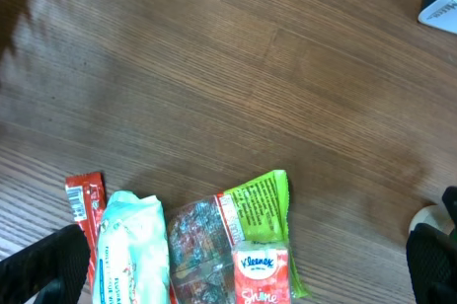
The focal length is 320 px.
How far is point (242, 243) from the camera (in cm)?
30.6
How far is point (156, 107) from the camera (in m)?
0.328
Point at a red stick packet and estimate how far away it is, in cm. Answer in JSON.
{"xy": [84, 198], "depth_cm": 30.9}
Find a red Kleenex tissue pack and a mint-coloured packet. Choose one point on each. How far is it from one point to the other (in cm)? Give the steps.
Red Kleenex tissue pack: at (259, 274), depth ≈ 28.3 cm
Mint-coloured packet: at (131, 251), depth ≈ 27.2 cm
Gap in the image plane ≈ 11.2 cm
Depth gap = 28.3 - 27.2 = 1.1 cm
Distance = √(gap in the image plane² + depth gap²) = √(11.2² + 1.1²) = 11.3 cm
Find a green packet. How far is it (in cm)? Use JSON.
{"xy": [259, 206], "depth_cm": 31.5}
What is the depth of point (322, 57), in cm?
36.1
